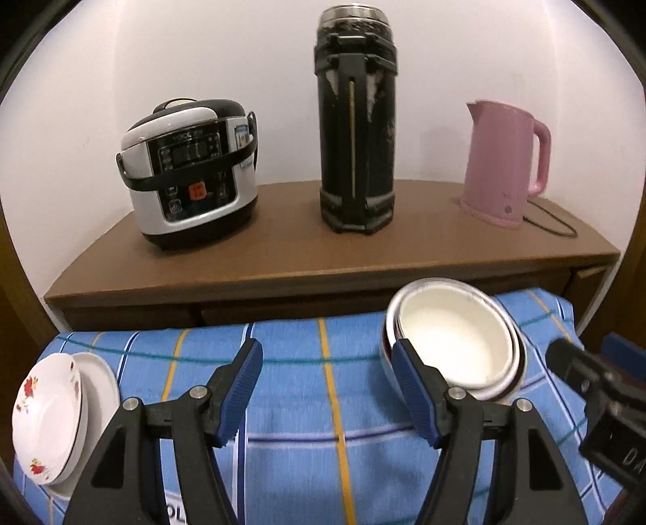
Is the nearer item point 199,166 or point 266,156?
point 199,166

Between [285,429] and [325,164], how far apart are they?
0.314 m

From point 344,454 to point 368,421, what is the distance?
35 millimetres

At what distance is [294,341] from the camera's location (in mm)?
243

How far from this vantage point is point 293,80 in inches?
17.30

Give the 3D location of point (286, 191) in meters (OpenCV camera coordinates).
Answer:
(-0.084, -0.190, 0.519)

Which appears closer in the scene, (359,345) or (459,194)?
(359,345)

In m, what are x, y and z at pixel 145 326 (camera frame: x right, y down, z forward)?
(-0.257, 0.069, 0.283)

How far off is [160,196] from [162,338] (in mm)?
177

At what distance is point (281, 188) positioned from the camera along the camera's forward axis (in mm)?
539

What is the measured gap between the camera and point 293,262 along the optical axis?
0.923 ft

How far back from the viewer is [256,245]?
1.043 feet

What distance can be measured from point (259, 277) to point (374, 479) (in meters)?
0.222

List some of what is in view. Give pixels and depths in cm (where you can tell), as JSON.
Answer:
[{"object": "floral plate", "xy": [45, 420]}, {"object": "tall black flask", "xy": [355, 120], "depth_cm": 23.4}, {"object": "brown cabinet", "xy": [283, 250], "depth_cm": 30.5}, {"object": "pink kettle", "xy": [505, 161], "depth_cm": 31.3}, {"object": "plain white plate", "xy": [101, 380]}, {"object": "rice cooker", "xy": [190, 169], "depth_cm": 25.1}]

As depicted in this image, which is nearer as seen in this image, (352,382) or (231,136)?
(352,382)

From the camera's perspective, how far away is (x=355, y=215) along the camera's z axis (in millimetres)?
318

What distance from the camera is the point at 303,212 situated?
1.334 ft

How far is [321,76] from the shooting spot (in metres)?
0.240
